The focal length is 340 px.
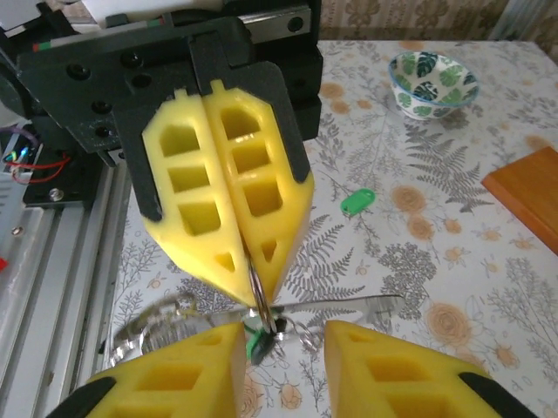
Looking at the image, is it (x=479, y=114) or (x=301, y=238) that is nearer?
(x=301, y=238)

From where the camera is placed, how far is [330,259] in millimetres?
351

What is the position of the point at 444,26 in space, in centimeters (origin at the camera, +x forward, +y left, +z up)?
(69.4, -33.6, 37.6)

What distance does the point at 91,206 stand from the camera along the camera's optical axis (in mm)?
370

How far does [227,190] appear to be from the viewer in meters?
0.098

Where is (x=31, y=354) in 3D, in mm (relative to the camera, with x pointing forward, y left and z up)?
(281, 209, -122)

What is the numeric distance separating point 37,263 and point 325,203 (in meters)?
0.301

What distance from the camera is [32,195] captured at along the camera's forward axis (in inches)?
14.18

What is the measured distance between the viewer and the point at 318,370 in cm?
28.9

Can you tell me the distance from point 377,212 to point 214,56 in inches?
12.53

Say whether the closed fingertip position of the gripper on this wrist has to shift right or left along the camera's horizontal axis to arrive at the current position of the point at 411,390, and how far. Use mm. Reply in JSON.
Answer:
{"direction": "right", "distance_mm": 22}

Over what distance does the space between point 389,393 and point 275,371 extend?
0.253m

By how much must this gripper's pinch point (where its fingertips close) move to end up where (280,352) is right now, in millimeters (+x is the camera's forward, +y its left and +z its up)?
(202, 2, -90)

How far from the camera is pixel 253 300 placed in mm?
95

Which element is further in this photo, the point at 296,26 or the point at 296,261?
the point at 296,261

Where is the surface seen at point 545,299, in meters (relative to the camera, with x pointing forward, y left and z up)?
(0.340, -0.267, -0.091)

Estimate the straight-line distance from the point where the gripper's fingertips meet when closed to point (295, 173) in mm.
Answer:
46

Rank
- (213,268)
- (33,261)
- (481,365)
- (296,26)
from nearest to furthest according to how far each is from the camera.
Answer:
(213,268) → (296,26) → (481,365) → (33,261)

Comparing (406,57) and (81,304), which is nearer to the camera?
(81,304)

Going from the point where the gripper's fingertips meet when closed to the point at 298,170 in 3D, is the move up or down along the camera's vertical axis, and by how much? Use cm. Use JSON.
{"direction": "up", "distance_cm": 4.7}

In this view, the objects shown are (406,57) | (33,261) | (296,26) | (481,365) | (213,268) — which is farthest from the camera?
(406,57)

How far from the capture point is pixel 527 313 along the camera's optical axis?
330 millimetres

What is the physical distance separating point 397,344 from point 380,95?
0.506 metres

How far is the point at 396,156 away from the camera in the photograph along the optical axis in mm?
444

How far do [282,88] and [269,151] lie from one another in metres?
0.020

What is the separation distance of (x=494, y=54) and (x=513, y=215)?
379mm

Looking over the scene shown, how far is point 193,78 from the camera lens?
0.346 ft
